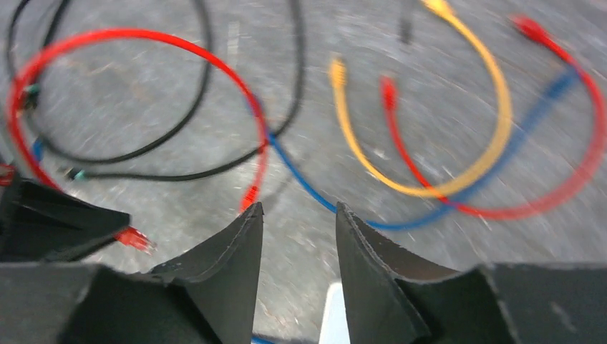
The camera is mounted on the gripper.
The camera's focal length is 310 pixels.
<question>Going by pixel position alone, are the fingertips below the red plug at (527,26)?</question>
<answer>yes</answer>
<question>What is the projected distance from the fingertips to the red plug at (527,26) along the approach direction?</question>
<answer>around 23.7 cm</answer>
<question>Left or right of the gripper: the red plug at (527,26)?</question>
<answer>right</answer>
